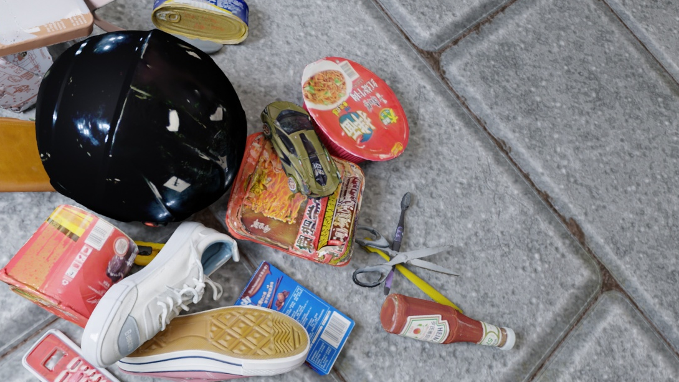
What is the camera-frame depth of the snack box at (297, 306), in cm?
78.7
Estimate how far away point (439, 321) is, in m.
0.81
